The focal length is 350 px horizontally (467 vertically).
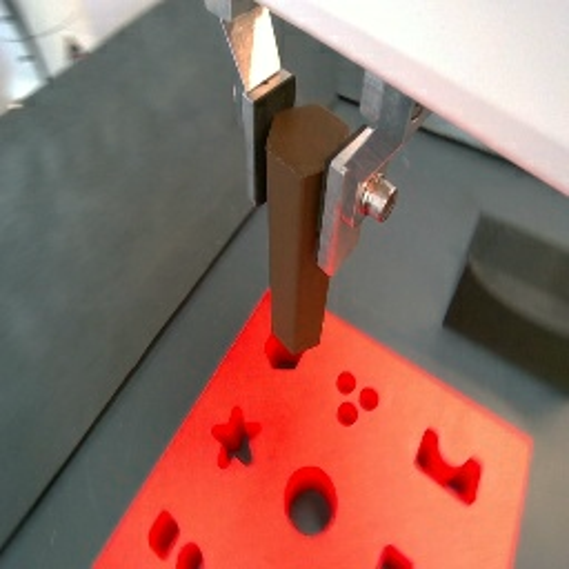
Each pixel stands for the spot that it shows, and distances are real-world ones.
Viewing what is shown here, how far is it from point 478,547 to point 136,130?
0.403 m

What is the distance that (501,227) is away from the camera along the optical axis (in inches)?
14.53

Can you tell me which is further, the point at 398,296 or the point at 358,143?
the point at 398,296

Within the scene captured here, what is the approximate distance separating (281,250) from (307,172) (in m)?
0.037

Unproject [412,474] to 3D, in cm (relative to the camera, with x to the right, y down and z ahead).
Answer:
(9.6, 10.1, 24.7)

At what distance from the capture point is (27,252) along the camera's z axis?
0.992 feet

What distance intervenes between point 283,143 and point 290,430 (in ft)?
0.610

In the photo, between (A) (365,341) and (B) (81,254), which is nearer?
(A) (365,341)

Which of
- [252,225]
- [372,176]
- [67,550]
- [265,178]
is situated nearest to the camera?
[372,176]

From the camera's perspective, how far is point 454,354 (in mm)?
342

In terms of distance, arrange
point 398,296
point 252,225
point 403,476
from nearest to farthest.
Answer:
1. point 403,476
2. point 398,296
3. point 252,225

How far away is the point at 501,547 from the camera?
0.731ft

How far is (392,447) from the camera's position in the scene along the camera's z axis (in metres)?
0.257

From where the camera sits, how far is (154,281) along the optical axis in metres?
0.371

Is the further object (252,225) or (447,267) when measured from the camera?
(252,225)

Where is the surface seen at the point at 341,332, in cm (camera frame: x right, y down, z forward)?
(5.6, 3.0, 30.6)

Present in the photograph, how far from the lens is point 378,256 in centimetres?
40.7

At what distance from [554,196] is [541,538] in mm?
318

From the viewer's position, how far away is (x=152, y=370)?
0.360 m

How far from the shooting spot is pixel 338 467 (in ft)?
0.830

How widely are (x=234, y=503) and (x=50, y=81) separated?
1.066ft

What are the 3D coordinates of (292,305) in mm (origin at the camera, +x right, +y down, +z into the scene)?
(7, 7, 171)

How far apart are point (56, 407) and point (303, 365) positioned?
8.83 inches
